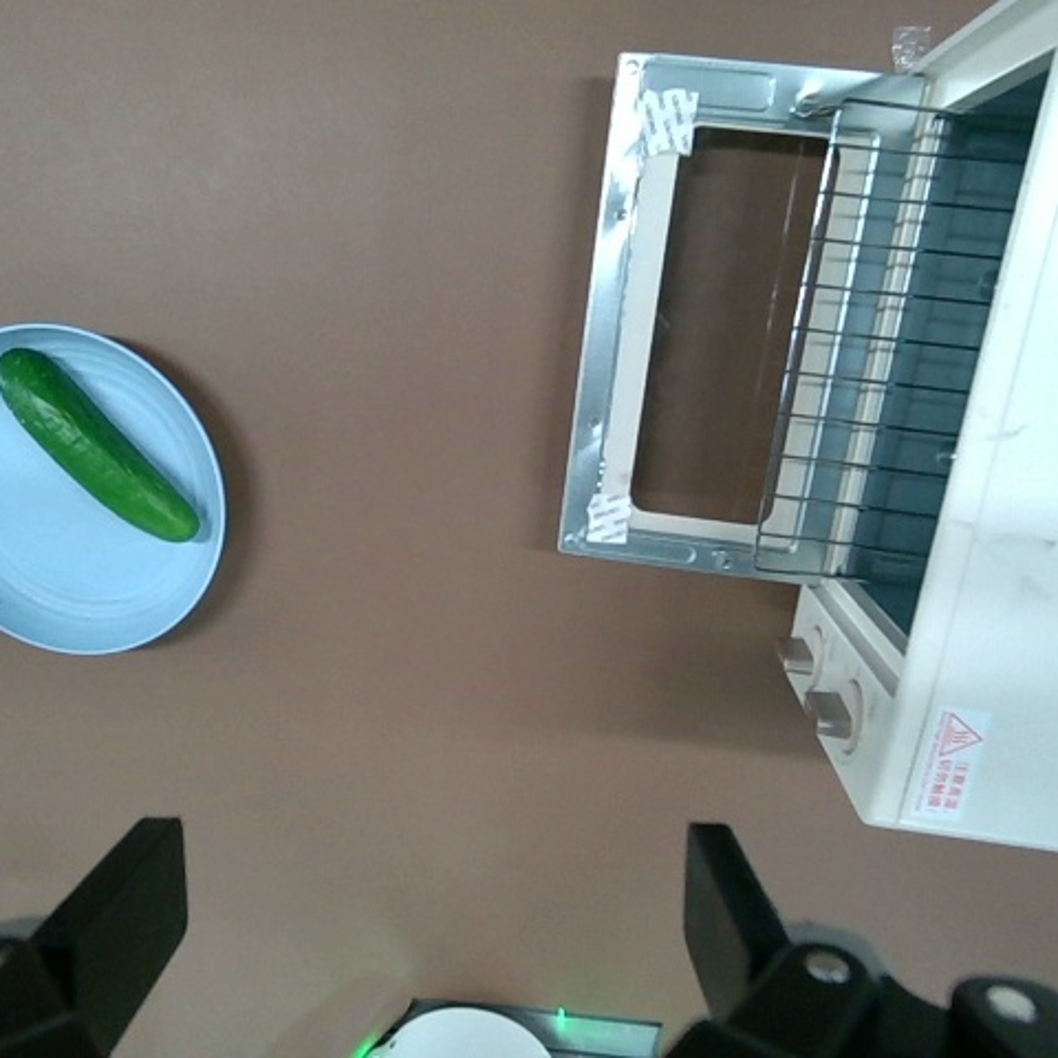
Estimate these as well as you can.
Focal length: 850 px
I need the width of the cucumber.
4.2 centimetres

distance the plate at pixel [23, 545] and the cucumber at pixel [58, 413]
12.1 centimetres

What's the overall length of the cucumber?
15.9 centimetres

